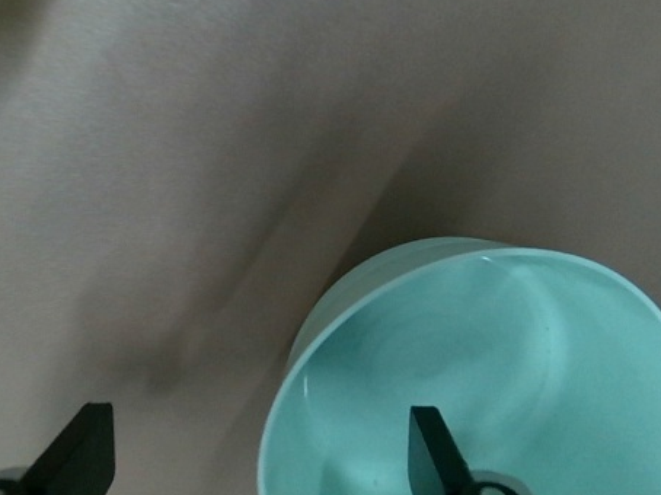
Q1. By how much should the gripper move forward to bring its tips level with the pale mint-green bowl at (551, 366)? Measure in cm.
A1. Something like 3.2 centimetres.

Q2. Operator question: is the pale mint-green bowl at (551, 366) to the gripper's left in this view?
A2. Nope

